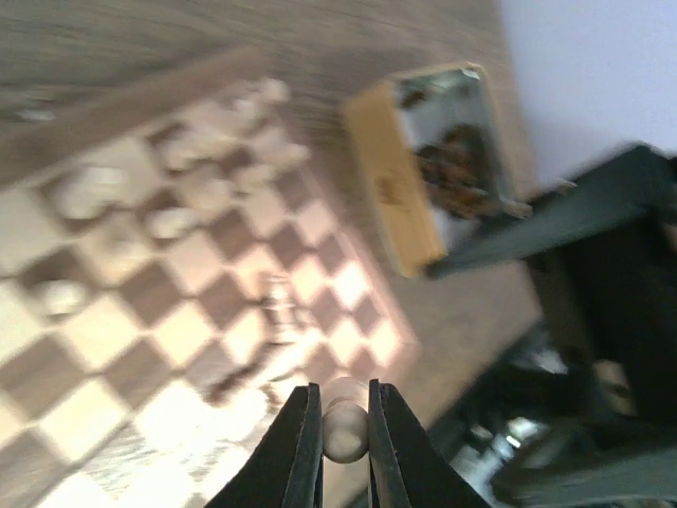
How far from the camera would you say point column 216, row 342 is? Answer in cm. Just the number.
24.7

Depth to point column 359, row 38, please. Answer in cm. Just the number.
40.7

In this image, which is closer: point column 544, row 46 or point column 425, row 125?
point column 425, row 125

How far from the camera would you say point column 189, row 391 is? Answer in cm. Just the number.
23.3

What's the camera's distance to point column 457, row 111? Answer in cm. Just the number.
49.5

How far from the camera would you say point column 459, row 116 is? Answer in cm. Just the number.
49.7

